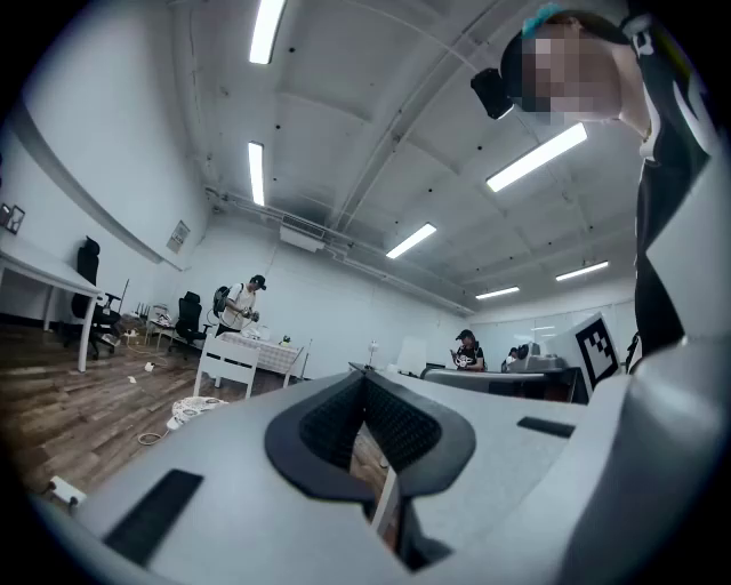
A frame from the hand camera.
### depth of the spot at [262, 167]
around 6.1 ft

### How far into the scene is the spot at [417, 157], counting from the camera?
around 7.2 ft

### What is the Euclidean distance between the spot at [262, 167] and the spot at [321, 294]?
around 9.3 ft

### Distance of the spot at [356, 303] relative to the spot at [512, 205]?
around 13.2 ft

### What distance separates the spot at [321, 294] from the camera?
around 13.3 ft

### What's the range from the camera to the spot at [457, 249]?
around 13.7 ft

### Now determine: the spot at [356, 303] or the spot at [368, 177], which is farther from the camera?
the spot at [356, 303]

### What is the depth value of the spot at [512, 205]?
around 8.0 ft

